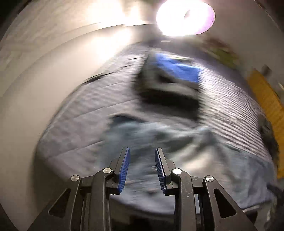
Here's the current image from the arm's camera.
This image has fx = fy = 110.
Q: How far does the striped quilt at x=85, y=121 lie from the point of view of this shot?
a: 29.7cm b: 279.6cm c: 62.8cm d: 132.5cm
A: a
Q: how far away is the light blue jeans at x=177, y=142 from the striped quilt at x=85, y=121
a: 15.6cm b: 27.7cm
A: b
Q: Ranking the spot at pixel x=138, y=213 and the light blue jeans at x=177, y=142 by distance from the camera, which comes out farther?
a: the light blue jeans at x=177, y=142 b: the spot at pixel x=138, y=213
A: a
Q: Does the camera see the spot at pixel x=133, y=189 at a greater distance than the spot at pixel x=170, y=99?
a: Yes b: No
A: b
Q: depth check: the spot at pixel x=144, y=109 vs the spot at pixel x=184, y=63, which is farther
a: the spot at pixel x=144, y=109 b: the spot at pixel x=184, y=63
A: b
Q: how far is it the spot at pixel x=170, y=99 to the spot at pixel x=215, y=78
a: 50.4cm b: 202.6cm c: 101.1cm
A: a
Q: I'd like the distance from the camera to the spot at pixel x=225, y=158.
a: 57.4cm b: 27.9cm c: 13.5cm
A: b
Q: distance camera the spot at pixel x=215, y=78
a: 13.4cm b: 122.0cm c: 28.0cm d: 58.4cm
A: d
